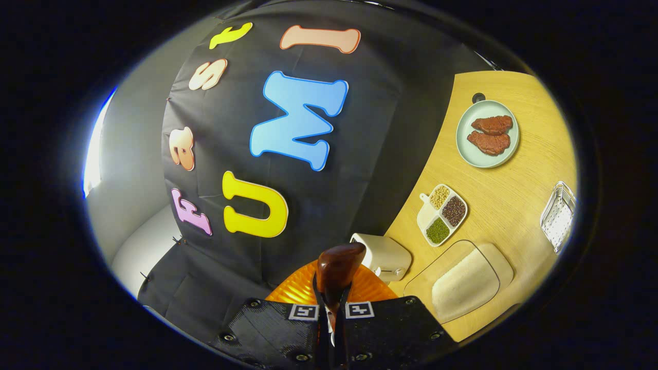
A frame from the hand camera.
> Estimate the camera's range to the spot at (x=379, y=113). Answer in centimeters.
~45.5 centimeters
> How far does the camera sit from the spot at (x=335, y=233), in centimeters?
~65.8 centimeters
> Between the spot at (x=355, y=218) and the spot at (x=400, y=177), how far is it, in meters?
~0.246 meters
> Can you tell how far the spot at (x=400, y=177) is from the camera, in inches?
~21.4 inches
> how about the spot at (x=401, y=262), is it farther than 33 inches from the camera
No
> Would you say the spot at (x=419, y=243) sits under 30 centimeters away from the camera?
No
